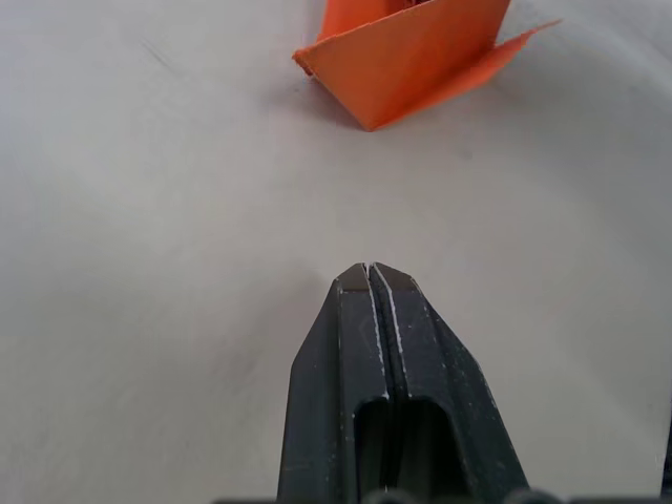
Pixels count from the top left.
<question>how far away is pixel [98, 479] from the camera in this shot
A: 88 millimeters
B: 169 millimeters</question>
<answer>A: 88 millimeters</answer>
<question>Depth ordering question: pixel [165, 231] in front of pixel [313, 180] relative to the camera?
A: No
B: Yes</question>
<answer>B: Yes</answer>
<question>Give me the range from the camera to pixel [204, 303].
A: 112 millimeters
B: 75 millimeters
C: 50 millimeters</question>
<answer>A: 112 millimeters</answer>
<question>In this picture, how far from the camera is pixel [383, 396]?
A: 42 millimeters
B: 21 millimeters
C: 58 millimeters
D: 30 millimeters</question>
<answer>C: 58 millimeters</answer>
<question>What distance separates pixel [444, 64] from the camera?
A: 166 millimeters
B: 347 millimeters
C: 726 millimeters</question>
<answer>A: 166 millimeters</answer>
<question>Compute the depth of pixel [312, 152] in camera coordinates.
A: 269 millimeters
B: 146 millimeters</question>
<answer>B: 146 millimeters</answer>
